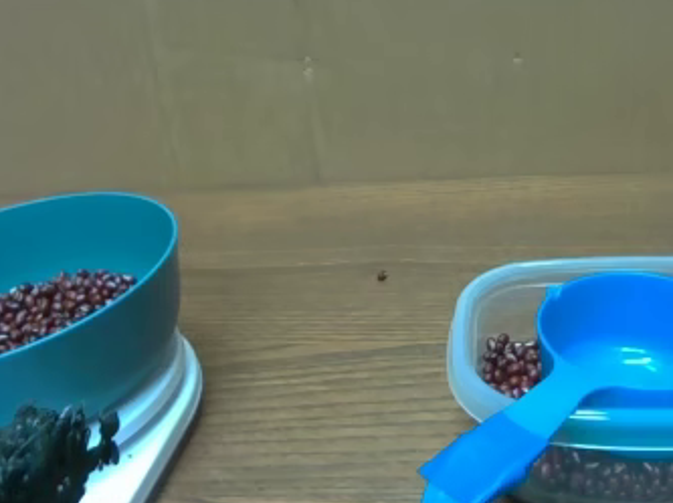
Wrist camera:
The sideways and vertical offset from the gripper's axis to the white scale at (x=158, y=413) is 13.1 cm left and 16.4 cm down.
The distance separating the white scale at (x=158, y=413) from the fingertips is 28.3 cm.
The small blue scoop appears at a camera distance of 32.5 cm.
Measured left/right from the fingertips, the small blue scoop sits 11.2 cm right.
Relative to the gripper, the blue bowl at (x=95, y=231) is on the left.
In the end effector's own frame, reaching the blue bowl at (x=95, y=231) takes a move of 19.1 cm left, 10.4 cm down and 27.9 cm forward.
